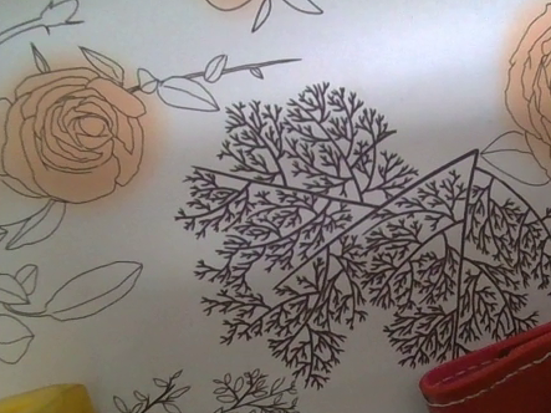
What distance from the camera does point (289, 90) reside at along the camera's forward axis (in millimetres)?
97

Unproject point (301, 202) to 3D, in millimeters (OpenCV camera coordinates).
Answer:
(5, -1, 98)

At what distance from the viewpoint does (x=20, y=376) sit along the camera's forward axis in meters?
0.099

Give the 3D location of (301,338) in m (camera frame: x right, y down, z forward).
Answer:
(0.005, 0.027, 0.098)

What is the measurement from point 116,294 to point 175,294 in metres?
0.012

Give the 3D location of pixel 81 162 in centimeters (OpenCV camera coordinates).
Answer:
(-3.7, -0.8, 9.8)

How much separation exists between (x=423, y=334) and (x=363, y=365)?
14 mm

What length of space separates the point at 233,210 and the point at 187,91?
25mm

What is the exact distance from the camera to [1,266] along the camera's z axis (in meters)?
0.099

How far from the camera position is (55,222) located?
0.323 feet

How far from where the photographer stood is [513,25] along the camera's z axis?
0.316 ft

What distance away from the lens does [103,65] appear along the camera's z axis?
0.098 m

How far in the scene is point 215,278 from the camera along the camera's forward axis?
0.098 meters

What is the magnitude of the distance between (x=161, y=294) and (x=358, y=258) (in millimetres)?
40

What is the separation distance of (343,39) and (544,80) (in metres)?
0.043

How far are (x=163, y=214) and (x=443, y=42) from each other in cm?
6.6

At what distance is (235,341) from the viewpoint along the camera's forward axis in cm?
9.8

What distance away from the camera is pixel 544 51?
0.316 feet
